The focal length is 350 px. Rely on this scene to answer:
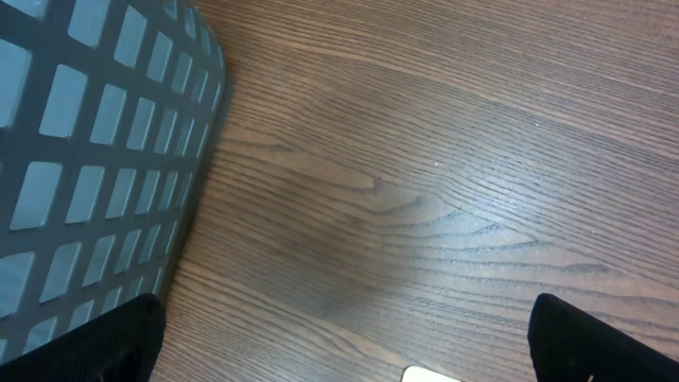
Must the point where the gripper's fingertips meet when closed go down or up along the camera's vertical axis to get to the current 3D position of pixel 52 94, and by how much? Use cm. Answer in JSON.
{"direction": "up", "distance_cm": 6.8}

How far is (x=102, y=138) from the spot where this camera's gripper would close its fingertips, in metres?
0.130

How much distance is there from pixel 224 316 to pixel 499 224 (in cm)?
23.8

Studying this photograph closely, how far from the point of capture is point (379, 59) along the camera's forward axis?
28.1 cm

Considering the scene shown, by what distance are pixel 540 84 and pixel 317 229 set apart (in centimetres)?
21.0

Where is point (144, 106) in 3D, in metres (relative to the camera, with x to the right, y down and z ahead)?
(-0.099, -0.043, 0.172)

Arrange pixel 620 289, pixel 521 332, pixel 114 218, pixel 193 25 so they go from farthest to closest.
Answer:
1. pixel 620 289
2. pixel 193 25
3. pixel 114 218
4. pixel 521 332

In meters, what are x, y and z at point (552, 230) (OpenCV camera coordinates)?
(0.163, 0.030, 0.264)

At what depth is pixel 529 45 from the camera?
0.267 meters

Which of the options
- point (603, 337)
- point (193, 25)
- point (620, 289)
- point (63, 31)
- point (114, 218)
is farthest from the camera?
point (620, 289)

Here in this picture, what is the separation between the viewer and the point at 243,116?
0.961ft

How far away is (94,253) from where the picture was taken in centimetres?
16.8

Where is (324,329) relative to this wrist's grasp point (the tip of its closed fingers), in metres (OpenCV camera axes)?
(-0.013, 0.079, 0.187)

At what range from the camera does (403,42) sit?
27.9 cm

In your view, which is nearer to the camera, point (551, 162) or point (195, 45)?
point (195, 45)

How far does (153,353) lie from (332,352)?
0.706ft

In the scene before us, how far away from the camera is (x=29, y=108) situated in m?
0.115

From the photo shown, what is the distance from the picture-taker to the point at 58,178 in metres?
0.134

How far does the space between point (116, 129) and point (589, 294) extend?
0.328 m

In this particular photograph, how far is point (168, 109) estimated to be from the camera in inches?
7.59

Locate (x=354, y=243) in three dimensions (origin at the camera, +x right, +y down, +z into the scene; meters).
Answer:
(0.011, 0.042, 0.280)

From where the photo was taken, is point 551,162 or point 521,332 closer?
point 521,332

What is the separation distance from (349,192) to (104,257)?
6.69 inches

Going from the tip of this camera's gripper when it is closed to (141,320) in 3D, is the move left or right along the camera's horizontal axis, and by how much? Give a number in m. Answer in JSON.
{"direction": "left", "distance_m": 0.048}

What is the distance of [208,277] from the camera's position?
294 millimetres

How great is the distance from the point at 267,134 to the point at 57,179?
0.170m
